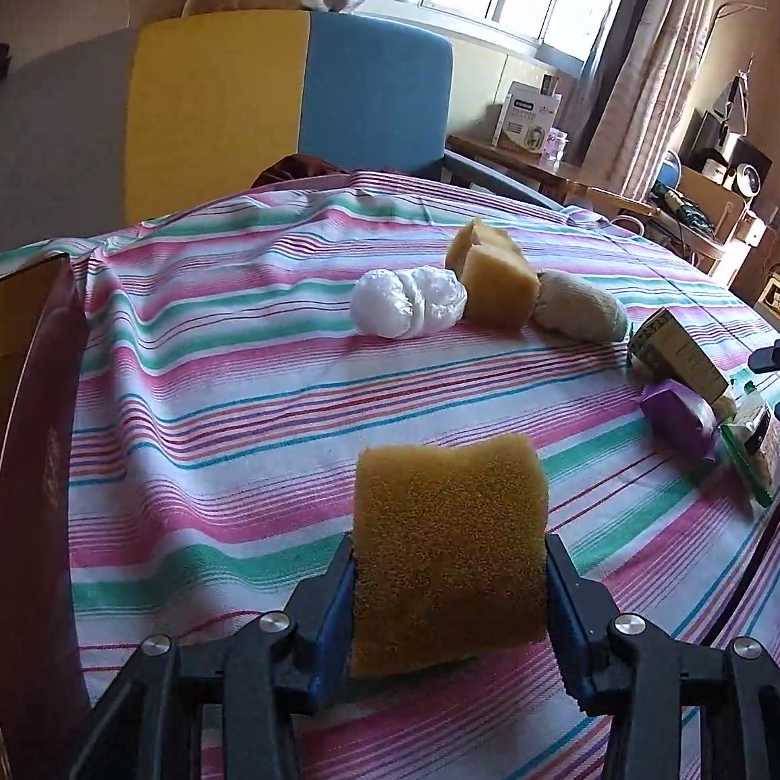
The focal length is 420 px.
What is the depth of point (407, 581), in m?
0.102
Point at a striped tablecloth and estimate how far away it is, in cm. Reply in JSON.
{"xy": [217, 434], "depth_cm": 15.7}
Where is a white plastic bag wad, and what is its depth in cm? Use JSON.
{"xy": [406, 299], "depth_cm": 21.5}
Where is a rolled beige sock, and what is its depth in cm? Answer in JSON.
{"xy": [578, 310], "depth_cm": 27.6}
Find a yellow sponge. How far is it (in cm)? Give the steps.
Pixel: (450, 556)
Edges: (352, 553), (545, 556)
Apparent span = √((545 - 352)² + (556 - 553)²) = 193 px
True span ≈ 5.1 cm
Distance = focal length × true span / apparent span = 420 × 5.1 / 193 = 11.1 cm
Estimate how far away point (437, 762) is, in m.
0.091
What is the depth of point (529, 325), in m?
0.295
